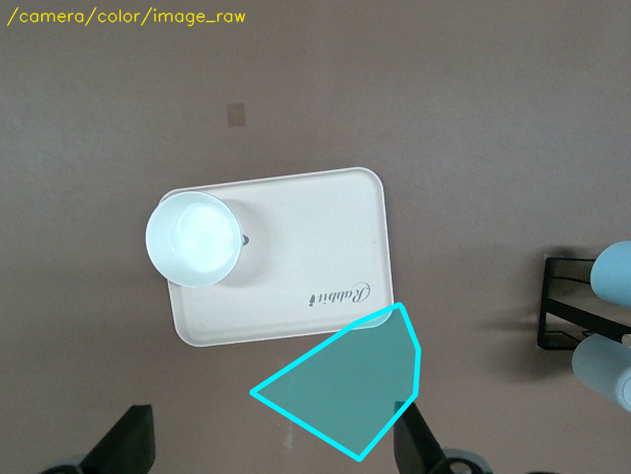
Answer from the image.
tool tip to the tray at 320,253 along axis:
40.0 cm
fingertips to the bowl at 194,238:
13.4 cm to the left, 5.4 cm up, 38.3 cm forward
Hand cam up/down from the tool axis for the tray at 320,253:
up
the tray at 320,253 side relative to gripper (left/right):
right
